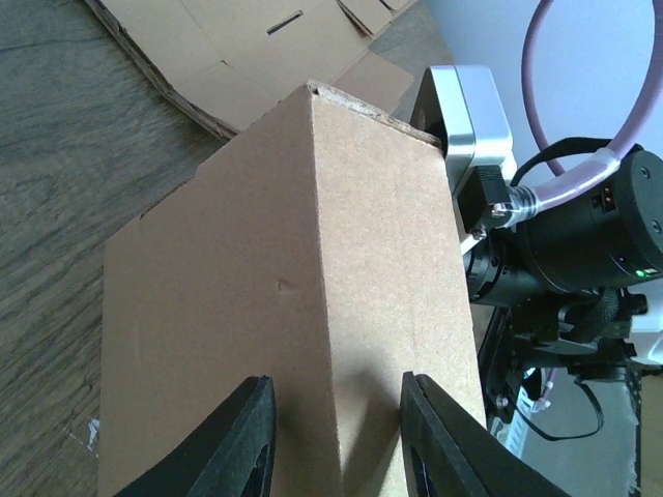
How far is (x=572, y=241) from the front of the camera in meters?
0.191

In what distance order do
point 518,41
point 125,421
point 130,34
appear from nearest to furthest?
point 125,421 → point 130,34 → point 518,41

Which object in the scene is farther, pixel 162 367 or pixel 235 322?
pixel 162 367

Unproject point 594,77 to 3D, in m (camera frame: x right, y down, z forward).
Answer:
(0.371, -0.251, 0.575)

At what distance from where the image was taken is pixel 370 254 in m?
0.097

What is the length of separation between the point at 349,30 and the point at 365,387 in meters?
0.419

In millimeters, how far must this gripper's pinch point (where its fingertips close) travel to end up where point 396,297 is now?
28

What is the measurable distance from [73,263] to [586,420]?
74.9cm

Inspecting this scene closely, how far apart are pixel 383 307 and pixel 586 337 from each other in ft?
0.739

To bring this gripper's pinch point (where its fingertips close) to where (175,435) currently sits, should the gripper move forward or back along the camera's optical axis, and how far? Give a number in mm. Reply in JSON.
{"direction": "forward", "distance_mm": 41}

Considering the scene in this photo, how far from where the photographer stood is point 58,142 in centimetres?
22.0

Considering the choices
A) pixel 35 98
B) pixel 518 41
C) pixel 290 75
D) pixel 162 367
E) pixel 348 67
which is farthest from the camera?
pixel 518 41

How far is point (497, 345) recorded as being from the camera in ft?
1.593

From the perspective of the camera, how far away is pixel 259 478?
0.082 meters

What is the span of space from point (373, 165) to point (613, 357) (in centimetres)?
41.4

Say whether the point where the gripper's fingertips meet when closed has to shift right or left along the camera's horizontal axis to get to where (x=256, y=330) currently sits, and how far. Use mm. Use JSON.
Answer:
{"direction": "left", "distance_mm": 21}

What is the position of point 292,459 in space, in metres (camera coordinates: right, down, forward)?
(-0.009, 0.045, 0.087)

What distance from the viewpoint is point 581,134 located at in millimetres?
626

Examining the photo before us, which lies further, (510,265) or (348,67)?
(348,67)

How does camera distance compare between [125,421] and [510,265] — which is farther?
[510,265]

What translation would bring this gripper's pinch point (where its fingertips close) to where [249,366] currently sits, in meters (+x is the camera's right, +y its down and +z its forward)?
(-0.023, -0.006, 0.008)

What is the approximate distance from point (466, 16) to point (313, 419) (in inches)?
26.71

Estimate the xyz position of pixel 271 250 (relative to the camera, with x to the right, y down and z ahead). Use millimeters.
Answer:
(-16, -1, 100)

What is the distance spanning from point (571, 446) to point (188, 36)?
0.701 metres

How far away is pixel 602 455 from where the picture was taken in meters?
0.671

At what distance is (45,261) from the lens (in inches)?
8.09

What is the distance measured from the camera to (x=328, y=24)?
39.7 centimetres
